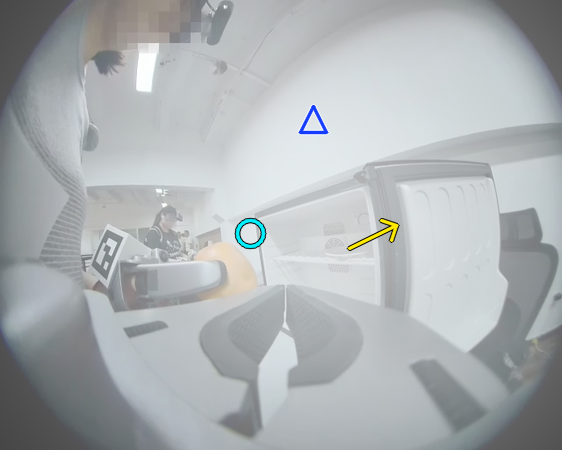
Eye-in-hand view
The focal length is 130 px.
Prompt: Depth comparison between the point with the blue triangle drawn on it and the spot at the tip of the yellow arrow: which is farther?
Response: the point with the blue triangle drawn on it

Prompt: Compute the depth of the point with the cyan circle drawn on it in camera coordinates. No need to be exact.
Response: 190 cm

